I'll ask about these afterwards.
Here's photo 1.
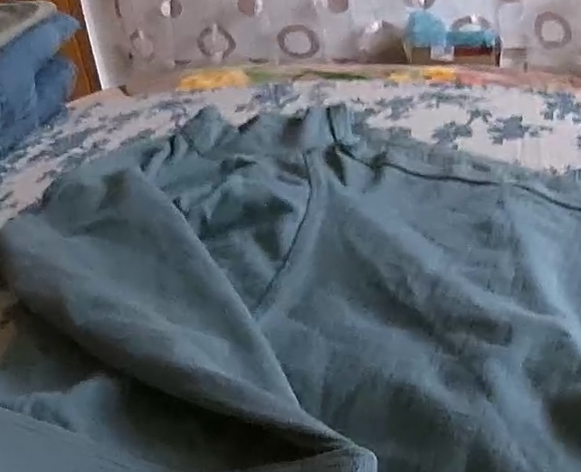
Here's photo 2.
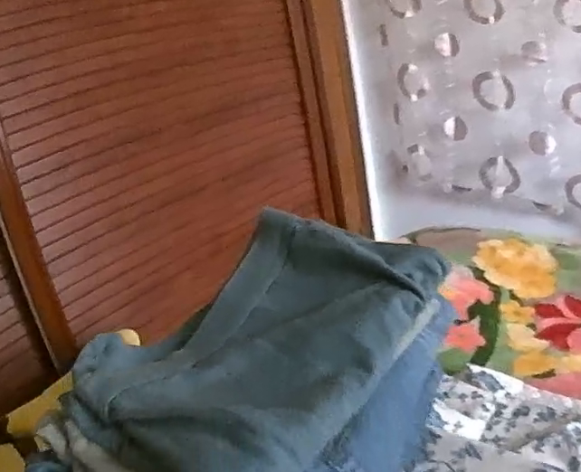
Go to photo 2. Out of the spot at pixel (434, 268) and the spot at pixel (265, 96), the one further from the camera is the spot at pixel (265, 96).
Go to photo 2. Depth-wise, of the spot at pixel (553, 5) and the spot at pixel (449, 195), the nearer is the spot at pixel (553, 5).
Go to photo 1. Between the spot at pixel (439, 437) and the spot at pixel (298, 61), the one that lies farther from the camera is the spot at pixel (298, 61).
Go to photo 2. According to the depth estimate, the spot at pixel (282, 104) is 1.19 m from the camera.
